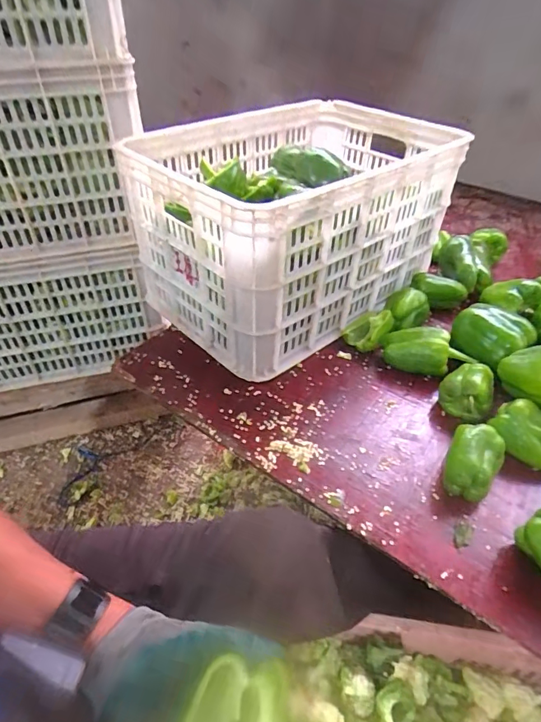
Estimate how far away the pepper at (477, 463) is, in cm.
56.3
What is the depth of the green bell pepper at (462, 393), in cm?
65.8
